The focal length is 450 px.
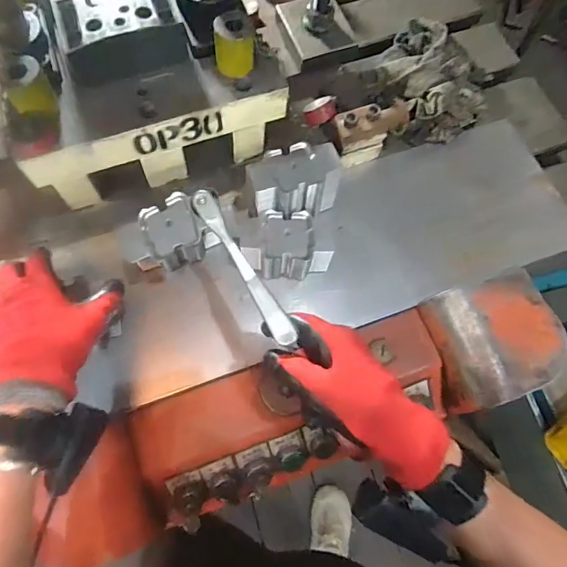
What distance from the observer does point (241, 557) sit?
1.762 ft

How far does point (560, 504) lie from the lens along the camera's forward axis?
76.6 centimetres

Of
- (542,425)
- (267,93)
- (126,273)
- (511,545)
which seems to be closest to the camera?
(511,545)

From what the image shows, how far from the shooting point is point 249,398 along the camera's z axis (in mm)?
499

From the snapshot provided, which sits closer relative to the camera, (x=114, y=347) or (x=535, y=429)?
(x=114, y=347)

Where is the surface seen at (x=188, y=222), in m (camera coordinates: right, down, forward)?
(-0.096, -0.061, 0.442)

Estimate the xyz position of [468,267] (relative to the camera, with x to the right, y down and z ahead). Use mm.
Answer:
(216, -21, 553)

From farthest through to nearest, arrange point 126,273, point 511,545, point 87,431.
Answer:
point 126,273 → point 87,431 → point 511,545

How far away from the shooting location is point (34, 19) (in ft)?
1.440

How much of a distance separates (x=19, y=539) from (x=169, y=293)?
0.945 ft

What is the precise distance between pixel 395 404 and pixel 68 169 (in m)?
0.391

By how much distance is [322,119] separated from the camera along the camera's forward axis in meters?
0.559

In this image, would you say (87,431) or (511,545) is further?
(87,431)

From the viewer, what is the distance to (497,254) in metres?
0.566

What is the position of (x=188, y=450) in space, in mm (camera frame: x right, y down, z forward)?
(-105, 181, 490)

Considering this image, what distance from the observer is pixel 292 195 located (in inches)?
19.42

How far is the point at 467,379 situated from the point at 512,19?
203.6 cm

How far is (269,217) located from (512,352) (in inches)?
11.82

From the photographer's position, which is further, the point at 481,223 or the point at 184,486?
the point at 481,223

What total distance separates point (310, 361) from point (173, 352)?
21.8 cm

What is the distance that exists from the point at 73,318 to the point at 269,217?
235 millimetres

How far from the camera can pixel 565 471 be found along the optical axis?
0.763m

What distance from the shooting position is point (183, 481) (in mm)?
489
